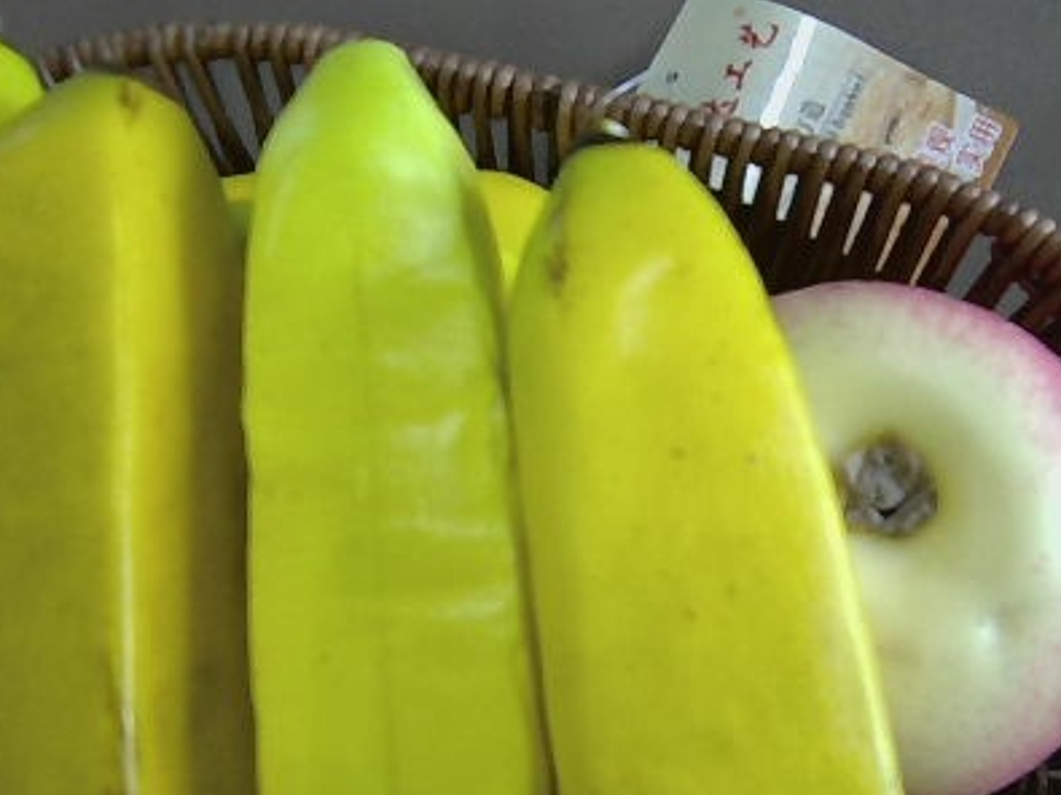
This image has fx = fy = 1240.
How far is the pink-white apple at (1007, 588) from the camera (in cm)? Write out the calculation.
Actual size ≈ 6.7 cm
Edges: (928, 294), (1052, 753)
Apparent size = √((1052 − 928)² + (753 − 294)²) = 475 px
Distance = focal length × actual size ÷ apparent size = 1240 × 6.7 ÷ 475 = 17.5 cm
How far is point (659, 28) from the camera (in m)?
0.257
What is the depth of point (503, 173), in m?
0.213
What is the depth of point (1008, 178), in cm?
24.6
